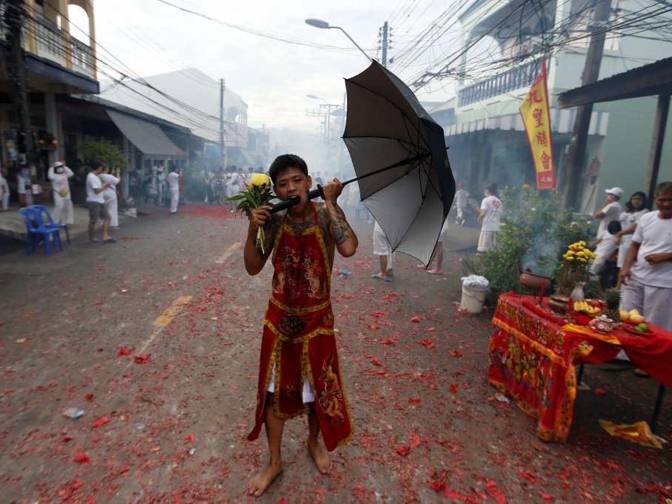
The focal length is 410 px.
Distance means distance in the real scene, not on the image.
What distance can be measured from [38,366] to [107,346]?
671 mm

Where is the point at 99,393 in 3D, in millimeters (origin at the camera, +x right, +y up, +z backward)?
(-2180, -1298, -3788)

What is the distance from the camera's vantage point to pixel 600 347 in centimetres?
336

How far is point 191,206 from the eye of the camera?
68.5 feet

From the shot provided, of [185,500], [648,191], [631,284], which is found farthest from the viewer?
[648,191]

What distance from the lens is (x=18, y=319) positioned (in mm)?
5441

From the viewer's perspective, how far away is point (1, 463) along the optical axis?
9.40ft

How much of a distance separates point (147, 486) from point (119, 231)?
37.3ft

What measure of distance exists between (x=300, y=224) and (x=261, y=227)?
31 cm

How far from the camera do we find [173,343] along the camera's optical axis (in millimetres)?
4921

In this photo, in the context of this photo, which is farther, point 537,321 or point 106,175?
point 106,175

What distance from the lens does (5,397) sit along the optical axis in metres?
3.66

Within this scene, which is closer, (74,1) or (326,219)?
(326,219)

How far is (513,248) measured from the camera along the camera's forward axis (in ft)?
21.3

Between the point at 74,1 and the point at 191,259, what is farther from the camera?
the point at 74,1

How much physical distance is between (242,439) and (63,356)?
2572mm

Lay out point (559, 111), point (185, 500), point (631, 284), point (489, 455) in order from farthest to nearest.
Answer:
point (559, 111)
point (631, 284)
point (489, 455)
point (185, 500)

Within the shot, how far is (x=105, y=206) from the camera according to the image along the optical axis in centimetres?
1058

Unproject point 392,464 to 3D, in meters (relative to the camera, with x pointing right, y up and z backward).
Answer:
(0.42, -1.59, -3.07)

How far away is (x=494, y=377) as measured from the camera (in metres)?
4.31

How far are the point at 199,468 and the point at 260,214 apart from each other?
6.26 ft

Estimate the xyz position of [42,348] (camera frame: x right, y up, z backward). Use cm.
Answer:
(-331, -109, -465)

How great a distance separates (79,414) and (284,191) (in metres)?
2.67
